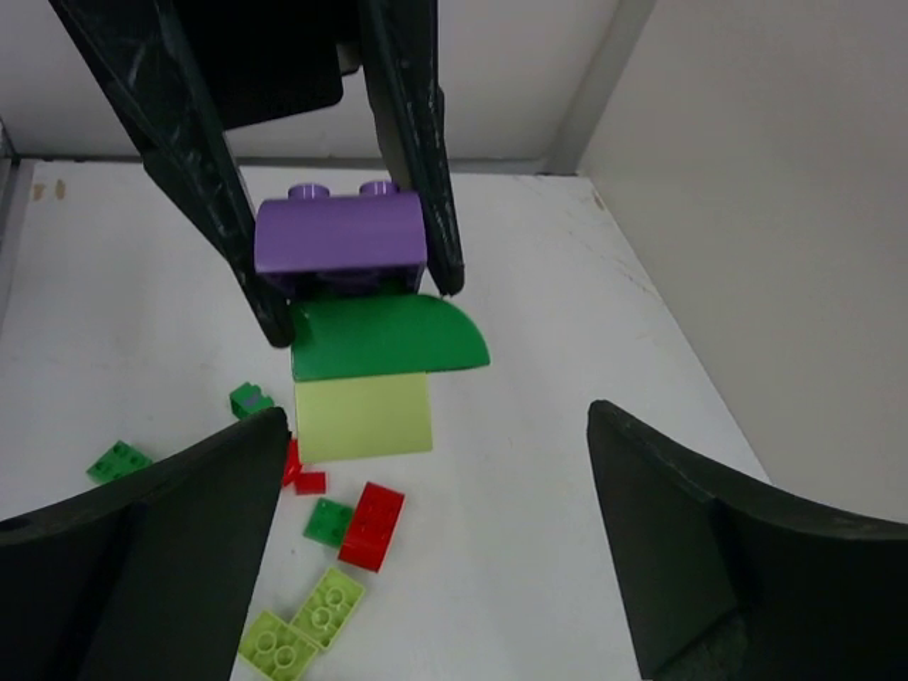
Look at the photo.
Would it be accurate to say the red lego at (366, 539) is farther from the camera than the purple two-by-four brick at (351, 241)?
yes
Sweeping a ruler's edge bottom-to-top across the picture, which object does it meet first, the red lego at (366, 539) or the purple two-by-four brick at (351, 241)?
the red lego
